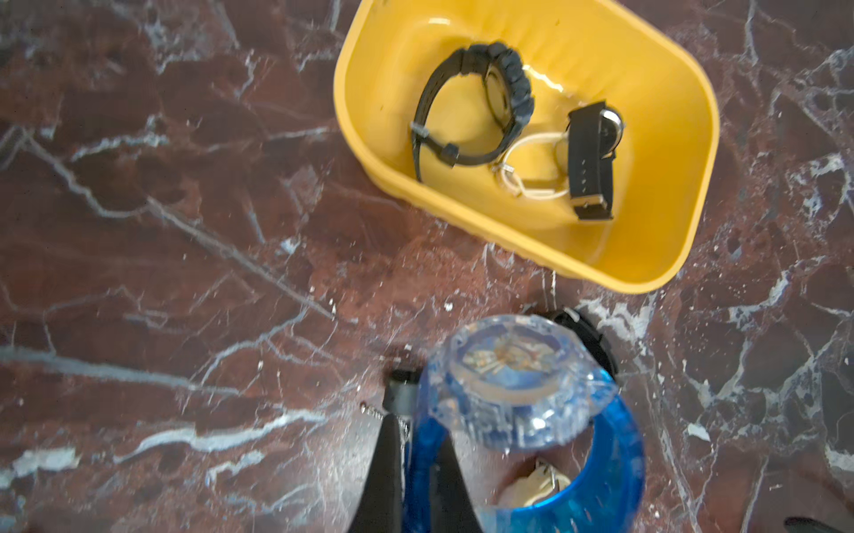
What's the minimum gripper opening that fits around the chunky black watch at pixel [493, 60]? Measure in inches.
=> 3.2 inches.
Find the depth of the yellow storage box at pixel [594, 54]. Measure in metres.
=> 0.222 metres.
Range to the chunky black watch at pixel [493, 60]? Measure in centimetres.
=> 19.8 centimetres.
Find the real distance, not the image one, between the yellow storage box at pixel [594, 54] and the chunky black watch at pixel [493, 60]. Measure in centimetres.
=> 8.6 centimetres.
